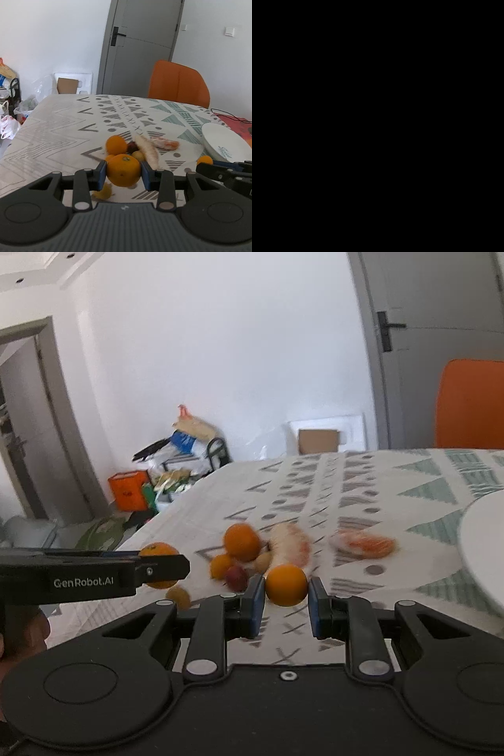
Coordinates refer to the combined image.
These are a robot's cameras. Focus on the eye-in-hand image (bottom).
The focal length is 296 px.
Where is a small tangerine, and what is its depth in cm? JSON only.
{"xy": [286, 584], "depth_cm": 12.2}
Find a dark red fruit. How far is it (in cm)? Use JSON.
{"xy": [236, 577], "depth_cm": 26.6}
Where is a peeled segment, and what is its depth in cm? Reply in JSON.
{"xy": [363, 545], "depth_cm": 27.3}
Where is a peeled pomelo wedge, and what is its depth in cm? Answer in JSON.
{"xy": [291, 546], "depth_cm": 27.4}
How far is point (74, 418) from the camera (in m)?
1.98
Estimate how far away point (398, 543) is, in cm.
28.0
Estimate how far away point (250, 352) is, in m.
1.60
